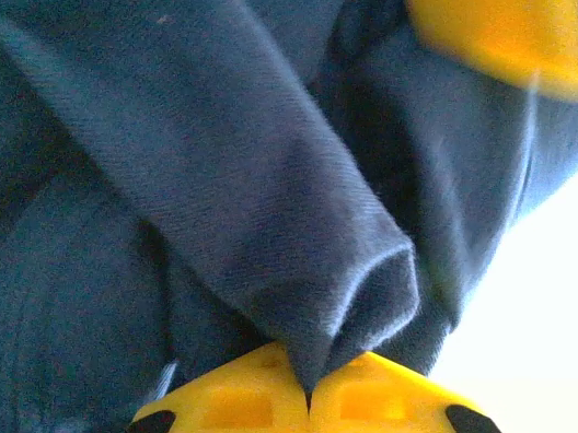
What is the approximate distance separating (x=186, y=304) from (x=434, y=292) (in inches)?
2.16

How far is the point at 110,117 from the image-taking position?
0.078 meters

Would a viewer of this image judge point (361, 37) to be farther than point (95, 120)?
Yes

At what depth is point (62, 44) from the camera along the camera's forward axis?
83 mm

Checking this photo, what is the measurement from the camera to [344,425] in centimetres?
6.0

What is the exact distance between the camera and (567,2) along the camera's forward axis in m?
0.066

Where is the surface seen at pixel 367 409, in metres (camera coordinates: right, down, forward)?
(0.013, 0.032, 0.073)

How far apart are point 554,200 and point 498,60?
4.66 inches

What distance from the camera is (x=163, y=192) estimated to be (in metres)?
0.076

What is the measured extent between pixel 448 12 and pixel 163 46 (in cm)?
5.7

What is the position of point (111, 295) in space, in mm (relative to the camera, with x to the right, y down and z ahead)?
(-35, 16, 86)

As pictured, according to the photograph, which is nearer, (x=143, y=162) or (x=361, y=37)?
(x=143, y=162)

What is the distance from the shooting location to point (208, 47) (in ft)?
0.253

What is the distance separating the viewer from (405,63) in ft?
0.309

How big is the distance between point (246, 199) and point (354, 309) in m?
0.027

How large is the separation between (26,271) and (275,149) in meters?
0.055

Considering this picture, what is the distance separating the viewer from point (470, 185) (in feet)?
0.314

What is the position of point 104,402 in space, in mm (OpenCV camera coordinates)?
(-36, 37, 86)

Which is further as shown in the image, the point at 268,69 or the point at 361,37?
the point at 361,37

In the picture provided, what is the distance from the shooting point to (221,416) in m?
0.071

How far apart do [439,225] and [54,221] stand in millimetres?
81
